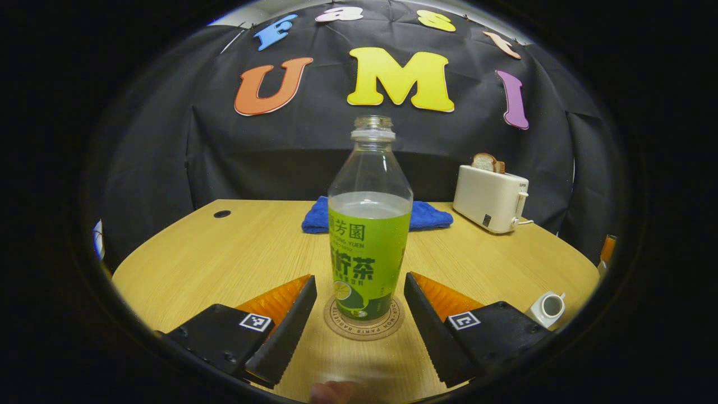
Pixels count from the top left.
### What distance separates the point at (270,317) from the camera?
It's about 7.8cm away.

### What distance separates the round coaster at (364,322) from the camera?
It's about 14.5cm away.

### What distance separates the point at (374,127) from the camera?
It's about 10.6cm away.

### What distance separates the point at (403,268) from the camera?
It's about 25.4cm away.

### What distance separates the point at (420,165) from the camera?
It's about 52.3cm away.

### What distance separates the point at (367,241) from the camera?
It's about 11.2cm away.

